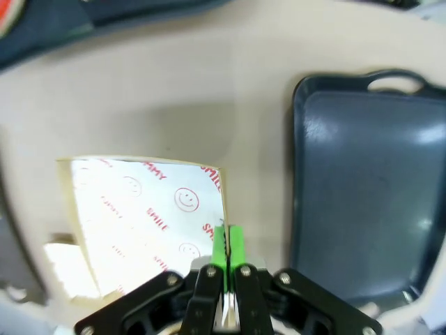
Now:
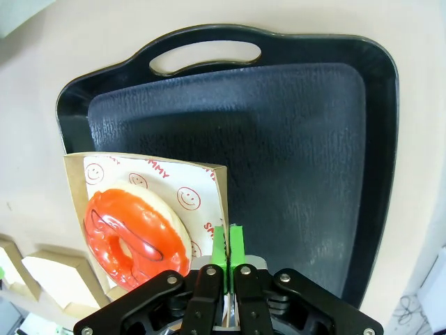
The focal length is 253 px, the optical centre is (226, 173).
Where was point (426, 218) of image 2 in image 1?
out of view
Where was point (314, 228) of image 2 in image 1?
[424, 196]
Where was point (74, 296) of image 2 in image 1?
hidden
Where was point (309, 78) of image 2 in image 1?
[431, 106]
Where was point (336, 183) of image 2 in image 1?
[436, 167]
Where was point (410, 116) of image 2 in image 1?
out of view
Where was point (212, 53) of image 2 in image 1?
[395, 83]
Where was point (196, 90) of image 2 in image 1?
[384, 104]
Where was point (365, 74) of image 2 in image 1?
out of view
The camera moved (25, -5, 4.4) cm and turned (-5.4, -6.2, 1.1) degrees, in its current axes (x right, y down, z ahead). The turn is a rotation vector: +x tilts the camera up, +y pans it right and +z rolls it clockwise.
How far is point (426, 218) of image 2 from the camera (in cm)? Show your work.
In image 1: out of view, so can't triangulate
Depth by eye ≈ 21.2 cm
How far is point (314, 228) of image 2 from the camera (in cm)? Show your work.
In image 1: (424, 196)
Lens distortion: too large to triangulate
Depth by eye ≈ 22.6 cm
